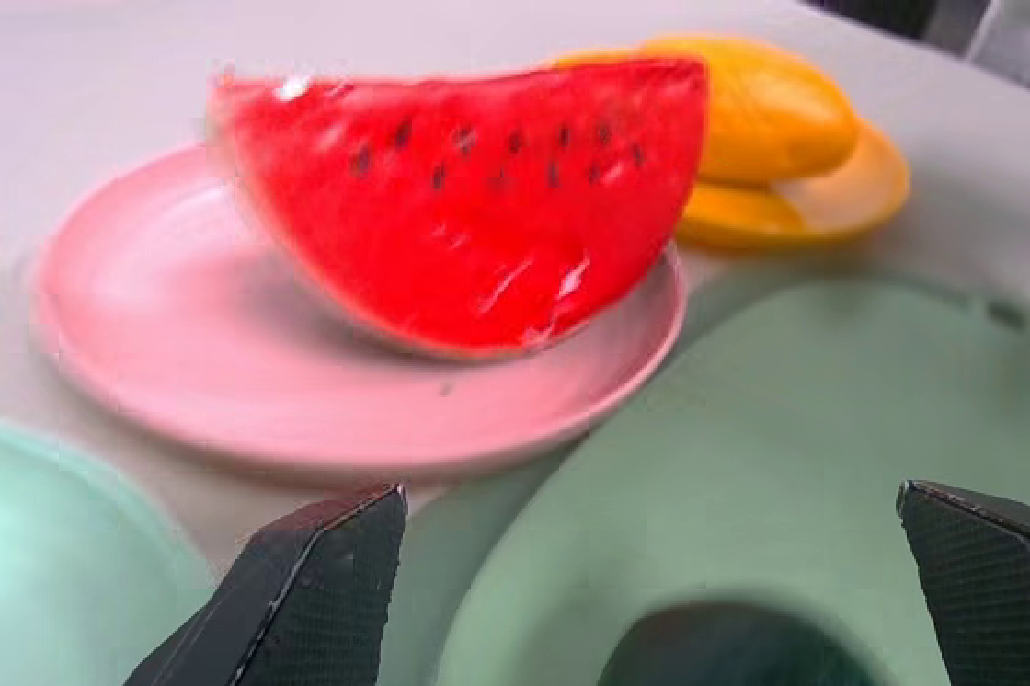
Along the camera's viewing axis, the watermelon wedge is twenty-one centimetres out.
From the image, the width of the watermelon wedge is estimated at eight centimetres.
